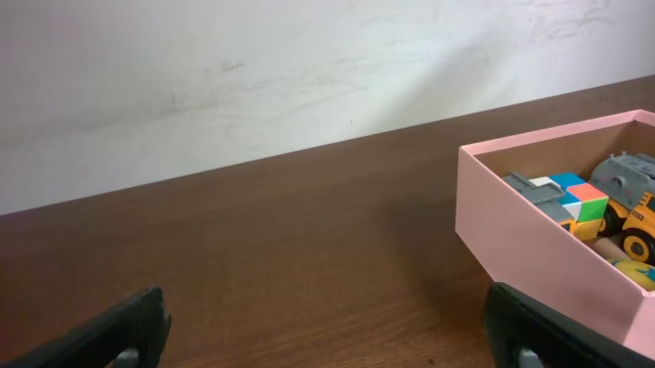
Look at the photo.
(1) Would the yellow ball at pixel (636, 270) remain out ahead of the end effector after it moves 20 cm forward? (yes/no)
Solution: No.
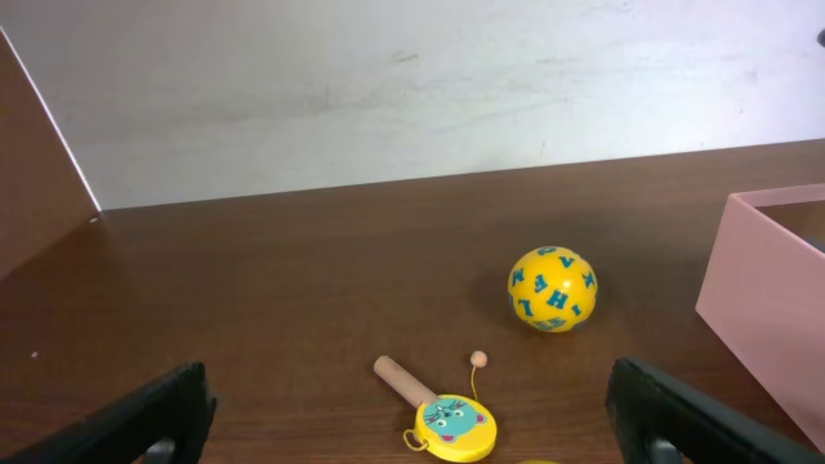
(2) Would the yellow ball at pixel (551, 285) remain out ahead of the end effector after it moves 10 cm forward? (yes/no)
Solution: Yes.
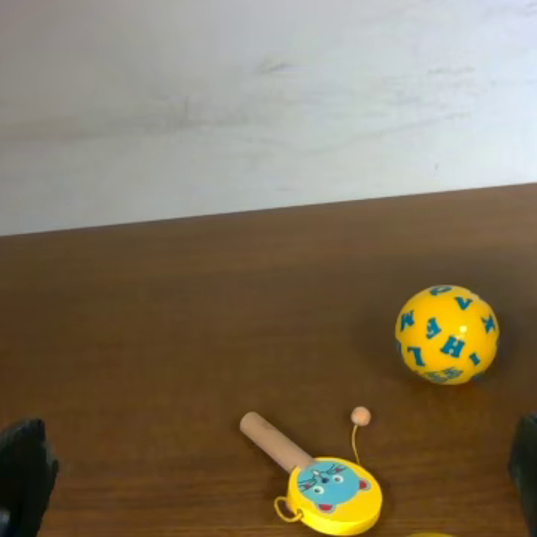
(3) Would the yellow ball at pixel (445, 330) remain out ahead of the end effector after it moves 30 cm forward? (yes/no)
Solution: No.
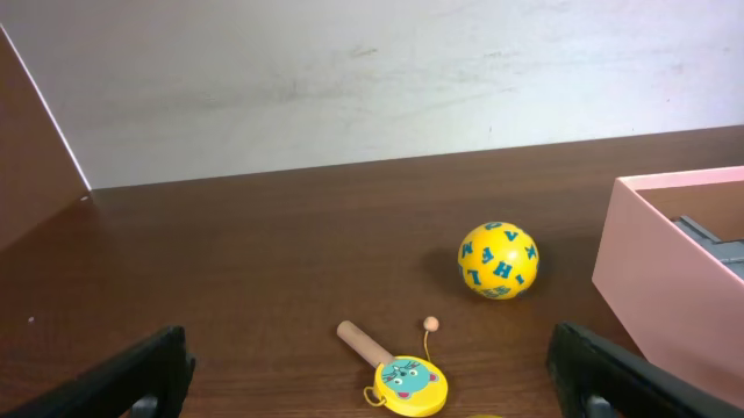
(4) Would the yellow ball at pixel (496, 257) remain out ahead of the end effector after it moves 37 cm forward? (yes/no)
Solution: No.
